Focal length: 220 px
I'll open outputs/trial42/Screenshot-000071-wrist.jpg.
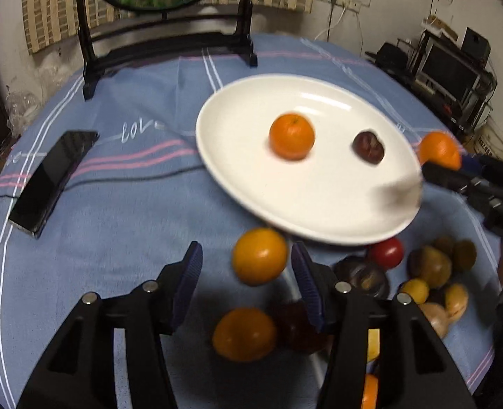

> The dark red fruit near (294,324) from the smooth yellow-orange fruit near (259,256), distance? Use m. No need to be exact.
0.05
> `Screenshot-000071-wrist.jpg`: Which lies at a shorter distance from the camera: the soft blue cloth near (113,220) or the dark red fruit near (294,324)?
dark red fruit
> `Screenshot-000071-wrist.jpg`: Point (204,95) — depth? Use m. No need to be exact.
0.28
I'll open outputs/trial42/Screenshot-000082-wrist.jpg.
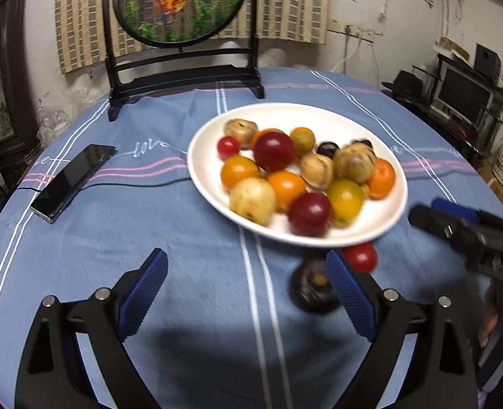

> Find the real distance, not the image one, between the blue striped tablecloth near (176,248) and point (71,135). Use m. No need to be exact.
0.36
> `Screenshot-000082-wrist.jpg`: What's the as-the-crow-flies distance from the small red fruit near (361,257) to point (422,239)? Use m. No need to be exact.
0.11
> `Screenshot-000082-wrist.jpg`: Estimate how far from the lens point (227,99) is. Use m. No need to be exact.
0.42
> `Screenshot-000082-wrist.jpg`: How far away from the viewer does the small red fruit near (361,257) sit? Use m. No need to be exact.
0.15
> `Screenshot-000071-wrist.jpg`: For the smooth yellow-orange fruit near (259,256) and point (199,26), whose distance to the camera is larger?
point (199,26)
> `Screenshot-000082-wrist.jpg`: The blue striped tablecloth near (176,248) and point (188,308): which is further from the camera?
blue striped tablecloth near (176,248)
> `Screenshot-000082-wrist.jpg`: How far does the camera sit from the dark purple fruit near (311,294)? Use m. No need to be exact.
0.13
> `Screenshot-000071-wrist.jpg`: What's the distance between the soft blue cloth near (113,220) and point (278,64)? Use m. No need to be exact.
0.41
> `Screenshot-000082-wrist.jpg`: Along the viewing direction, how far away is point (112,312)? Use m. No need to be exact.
0.06
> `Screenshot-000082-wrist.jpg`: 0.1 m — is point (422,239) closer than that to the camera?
No
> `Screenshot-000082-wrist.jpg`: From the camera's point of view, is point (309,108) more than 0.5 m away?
No
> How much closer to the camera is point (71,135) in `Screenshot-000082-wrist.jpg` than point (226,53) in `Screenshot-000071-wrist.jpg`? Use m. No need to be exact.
0.11
